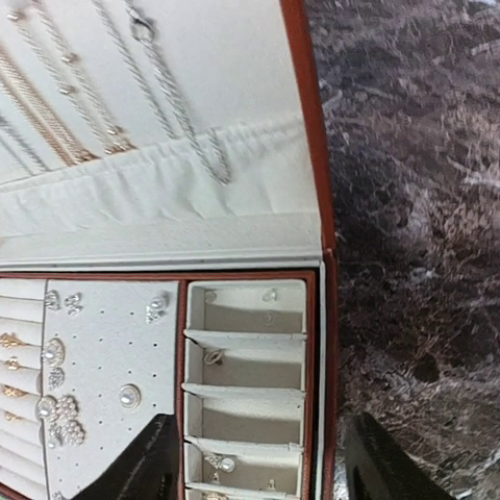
Judging by the wrist camera, the tool tip reaches alignment with the jewelry at [142, 28] by moving up.
For the fingertips to be even with the lid at [198, 91], the arm must advance 53 millimetres.
With the gripper as reference, the lid at [198, 91] sits to the left.
For alignment with the jewelry at [142, 28], the direction of travel is left.
The range from the camera to the jewelry at [142, 28] is 84 millimetres.
